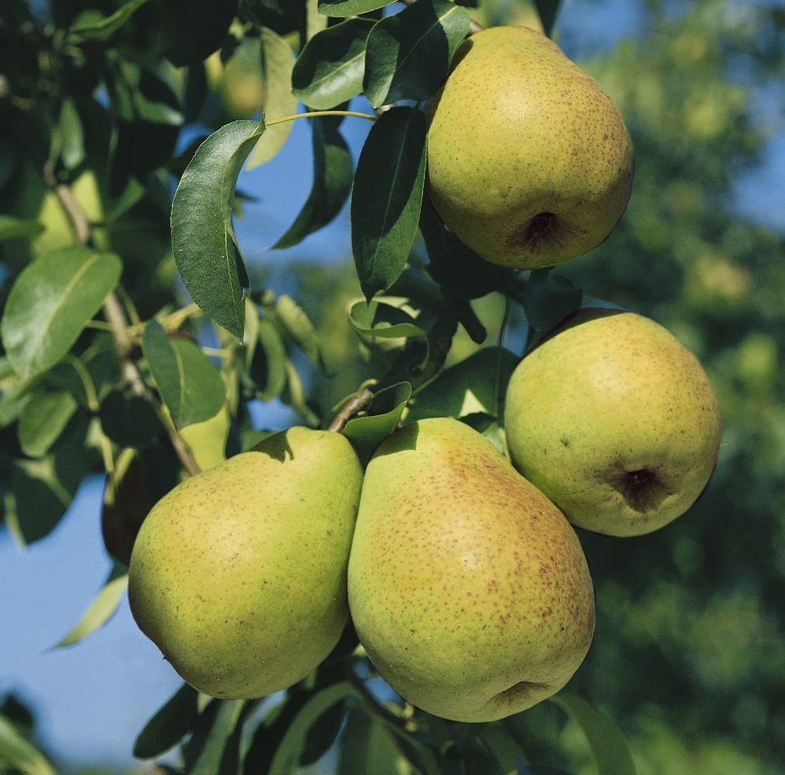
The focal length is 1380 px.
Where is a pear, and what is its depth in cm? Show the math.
Pixel: (464, 576)
Edge pixels: (407, 425), (516, 710)
Size in the image = √((516 - 407)² + (710 - 425)²) = 305 px
True size ≈ 9.2 cm
Depth = focal length × true size / size in the image = 1380 × 9.2 / 305 = 41.6 cm
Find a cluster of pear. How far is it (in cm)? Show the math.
Pixel: (439, 484)
Edge pixels: (256, 697), (628, 140)
Size in the image = √((628 - 256)² + (697 - 140)²) = 670 px
True size ≈ 21.2 cm
Depth = focal length × true size / size in the image = 1380 × 21.2 / 670 = 43.7 cm
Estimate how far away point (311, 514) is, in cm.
44.2
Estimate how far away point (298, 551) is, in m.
0.43
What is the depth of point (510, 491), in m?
0.43
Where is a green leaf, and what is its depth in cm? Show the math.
Pixel: (213, 225)
Edge pixels: (211, 317), (219, 129)
Size in the image = √((219 - 211)² + (317 - 129)²) = 188 px
True size ≈ 5.5 cm
Depth = focal length × true size / size in the image = 1380 × 5.5 / 188 = 40.4 cm
